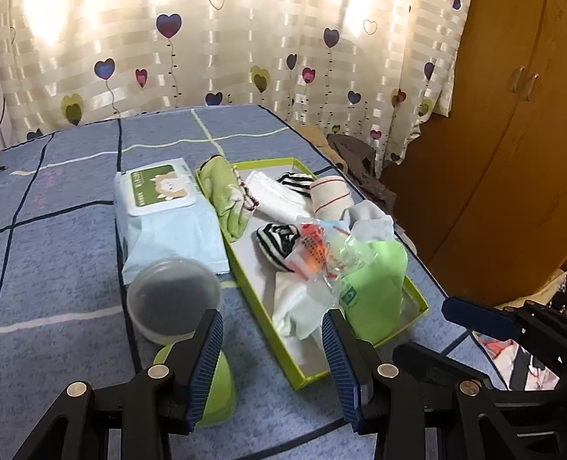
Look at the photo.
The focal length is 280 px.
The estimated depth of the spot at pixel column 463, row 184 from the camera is 33in.
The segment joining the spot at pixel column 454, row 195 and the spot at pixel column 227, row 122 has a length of 32in.
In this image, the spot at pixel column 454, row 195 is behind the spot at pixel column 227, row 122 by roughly 13in.
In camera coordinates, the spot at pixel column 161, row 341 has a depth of 6in.
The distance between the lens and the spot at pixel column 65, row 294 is 8in.
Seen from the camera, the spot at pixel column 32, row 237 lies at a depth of 10in.
